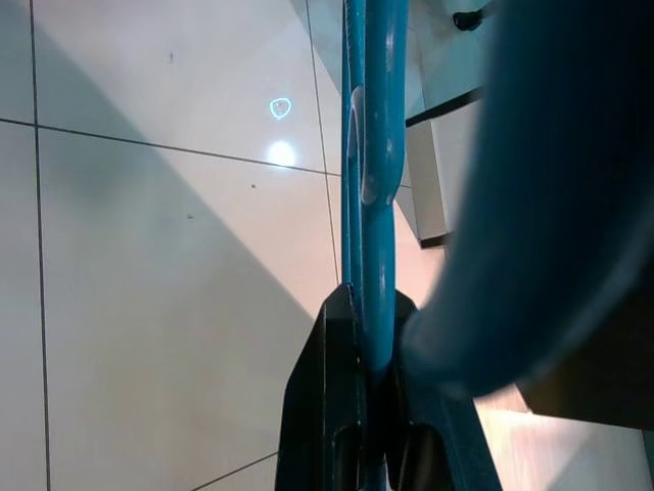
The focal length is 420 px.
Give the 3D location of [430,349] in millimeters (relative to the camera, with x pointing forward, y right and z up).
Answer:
(74, 17, -20)

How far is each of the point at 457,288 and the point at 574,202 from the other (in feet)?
0.075

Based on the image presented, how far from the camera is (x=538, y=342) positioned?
6.9cm

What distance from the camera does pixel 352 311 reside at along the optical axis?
81 mm

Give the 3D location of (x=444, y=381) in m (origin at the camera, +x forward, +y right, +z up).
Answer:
(0.072, 0.018, -0.025)

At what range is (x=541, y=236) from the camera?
6.6 cm

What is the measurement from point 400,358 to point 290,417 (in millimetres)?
22

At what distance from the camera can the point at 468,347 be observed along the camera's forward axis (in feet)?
0.236

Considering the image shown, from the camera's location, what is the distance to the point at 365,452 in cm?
6.7

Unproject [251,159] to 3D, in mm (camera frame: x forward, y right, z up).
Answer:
(842, -168, 150)

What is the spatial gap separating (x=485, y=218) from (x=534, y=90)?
0.020 m

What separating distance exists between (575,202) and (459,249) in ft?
0.063

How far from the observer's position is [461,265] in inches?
2.89

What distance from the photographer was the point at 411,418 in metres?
0.065

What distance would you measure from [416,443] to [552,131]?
0.050 meters

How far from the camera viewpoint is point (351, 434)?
0.208 ft

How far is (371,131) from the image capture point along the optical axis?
6.5 cm

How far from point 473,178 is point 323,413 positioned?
45 millimetres
